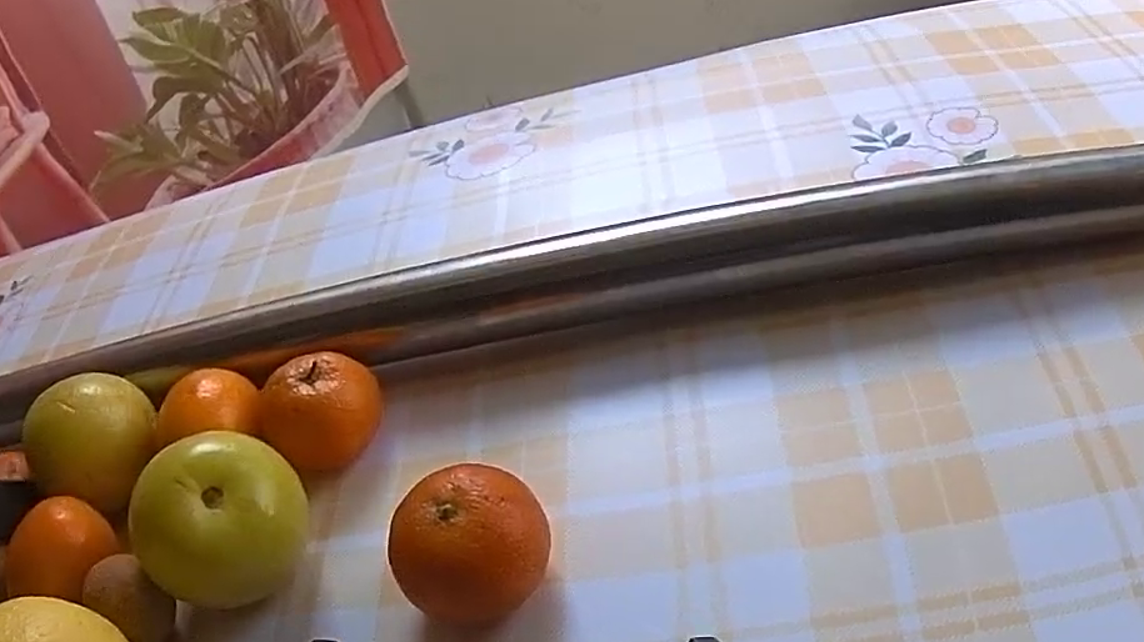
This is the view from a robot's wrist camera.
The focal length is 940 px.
(1) To push the green apple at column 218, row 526 out of the shot without it ever being centred, should the camera turn left or right?
Solution: Right.
(2) In the horizontal range covered by the green apple and the orange at column 468, row 537, is the orange at column 468, row 537 at the left or right end?
Solution: Right.
